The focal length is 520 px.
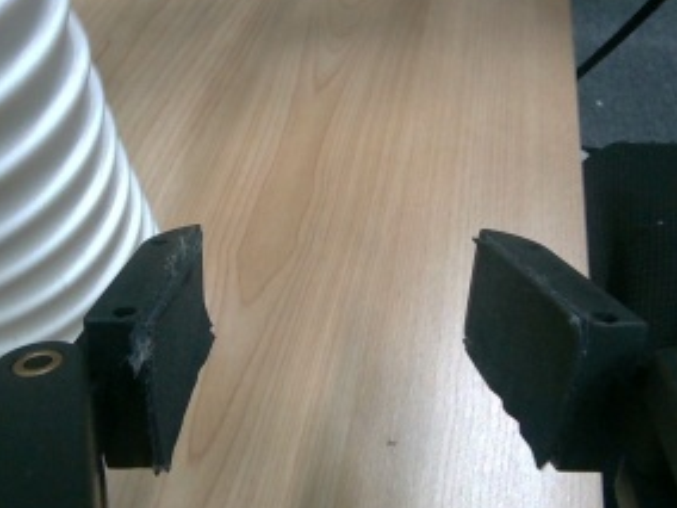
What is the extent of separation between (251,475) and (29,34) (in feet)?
0.462

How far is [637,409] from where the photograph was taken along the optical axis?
2.99 inches

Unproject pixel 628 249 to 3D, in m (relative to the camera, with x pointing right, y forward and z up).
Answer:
(0.125, 0.236, 0.002)

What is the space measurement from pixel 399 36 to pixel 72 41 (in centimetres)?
22.4

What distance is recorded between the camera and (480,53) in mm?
292

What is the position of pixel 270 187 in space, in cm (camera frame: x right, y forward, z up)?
(-3.2, 23.7, 3.1)

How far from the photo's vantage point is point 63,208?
117mm

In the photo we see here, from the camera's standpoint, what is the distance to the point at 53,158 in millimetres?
110

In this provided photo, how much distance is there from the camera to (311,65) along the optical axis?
28.6cm

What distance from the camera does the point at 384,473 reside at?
0.171m

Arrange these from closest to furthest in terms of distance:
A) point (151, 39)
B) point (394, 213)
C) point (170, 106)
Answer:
1. point (394, 213)
2. point (170, 106)
3. point (151, 39)

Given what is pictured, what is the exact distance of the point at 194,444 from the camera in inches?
6.83

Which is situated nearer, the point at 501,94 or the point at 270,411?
the point at 270,411

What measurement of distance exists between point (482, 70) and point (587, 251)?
112 mm

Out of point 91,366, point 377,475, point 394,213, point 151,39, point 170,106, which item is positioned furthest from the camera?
point 151,39

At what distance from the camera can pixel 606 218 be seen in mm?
246

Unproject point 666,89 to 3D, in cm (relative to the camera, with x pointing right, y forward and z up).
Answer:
(79.7, 133.3, 40.3)

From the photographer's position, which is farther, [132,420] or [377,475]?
[377,475]

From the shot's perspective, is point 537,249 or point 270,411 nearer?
point 537,249

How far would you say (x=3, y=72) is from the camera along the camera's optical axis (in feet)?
0.306

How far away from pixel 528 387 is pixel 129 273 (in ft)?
0.222

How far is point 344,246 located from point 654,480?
0.157m

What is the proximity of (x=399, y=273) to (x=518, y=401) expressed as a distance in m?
0.124
